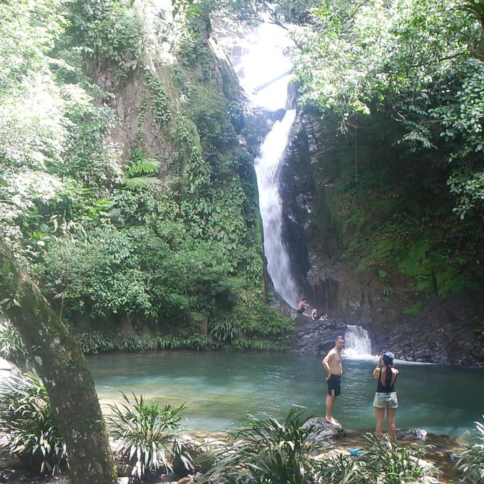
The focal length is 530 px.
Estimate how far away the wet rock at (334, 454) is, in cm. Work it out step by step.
Opposite edges: (313, 458), (350, 453)
Actual size ≈ 38.8 cm
Apparent size = √((350 - 313)² + (458 - 453)²) = 37 px
Distance = focal length · actual size / apparent size = 530 · 38.8 / 37 = 555.8 cm
